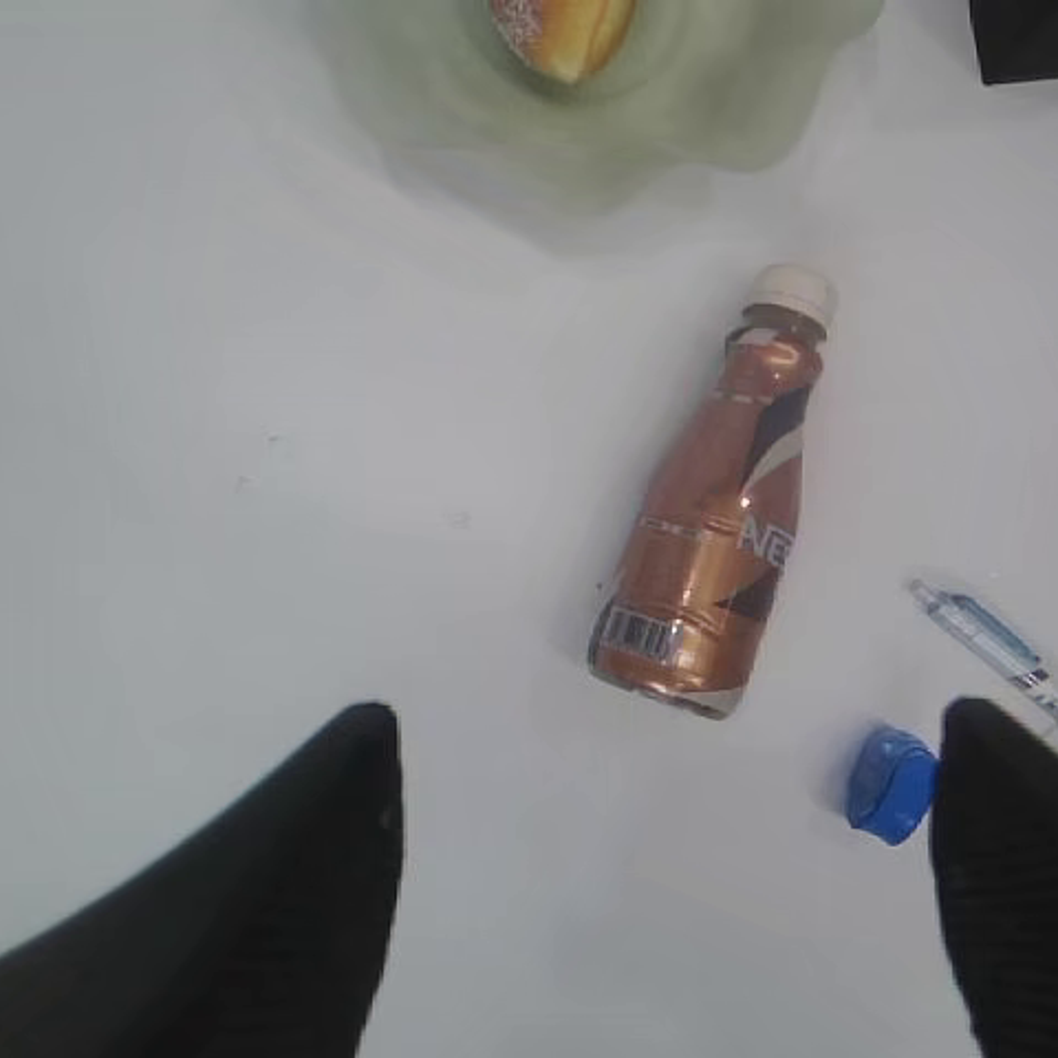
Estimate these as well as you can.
Judging by the image, how wide do you think the bottle @ (679, 627) is?
50 mm.
Whats the length of the bottle @ (679, 627)
162 mm.
What distance is the bottle @ (679, 627) from the camera at?
361 mm.
